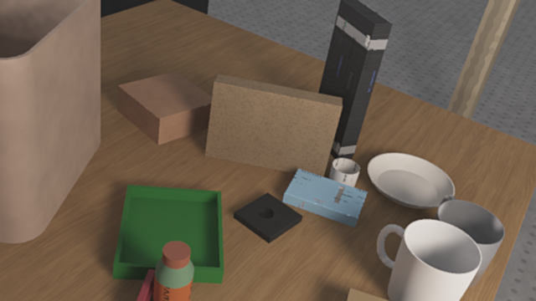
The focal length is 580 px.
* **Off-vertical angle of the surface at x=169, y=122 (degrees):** 0
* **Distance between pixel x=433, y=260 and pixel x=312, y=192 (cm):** 20
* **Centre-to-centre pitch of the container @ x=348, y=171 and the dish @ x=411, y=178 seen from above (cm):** 11
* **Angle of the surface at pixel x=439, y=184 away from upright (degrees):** 51
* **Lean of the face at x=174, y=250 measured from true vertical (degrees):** 90
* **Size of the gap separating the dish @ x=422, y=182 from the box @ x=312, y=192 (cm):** 2
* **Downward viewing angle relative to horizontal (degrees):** 33
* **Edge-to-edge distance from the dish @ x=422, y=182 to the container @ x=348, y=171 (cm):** 2
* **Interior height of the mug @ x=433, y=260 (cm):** 9
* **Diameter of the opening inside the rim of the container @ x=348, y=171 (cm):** 4
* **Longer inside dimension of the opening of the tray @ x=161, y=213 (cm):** 15
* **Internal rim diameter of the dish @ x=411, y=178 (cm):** 14
